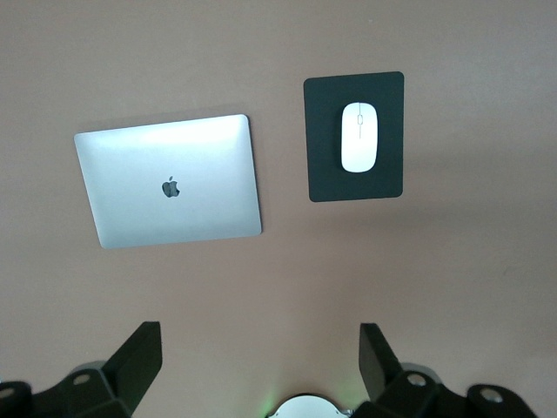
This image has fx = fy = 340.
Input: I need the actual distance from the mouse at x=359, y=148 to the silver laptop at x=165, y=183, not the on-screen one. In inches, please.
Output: 13.3in
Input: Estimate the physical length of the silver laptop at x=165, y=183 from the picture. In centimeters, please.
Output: Maybe 30.4cm.
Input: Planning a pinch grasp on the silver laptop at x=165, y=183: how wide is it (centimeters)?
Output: Around 21.1cm across.
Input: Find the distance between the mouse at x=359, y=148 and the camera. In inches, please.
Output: About 21.8in from the camera.
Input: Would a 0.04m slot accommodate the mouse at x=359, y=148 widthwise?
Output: No.
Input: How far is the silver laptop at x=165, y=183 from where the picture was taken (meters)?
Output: 0.592m.
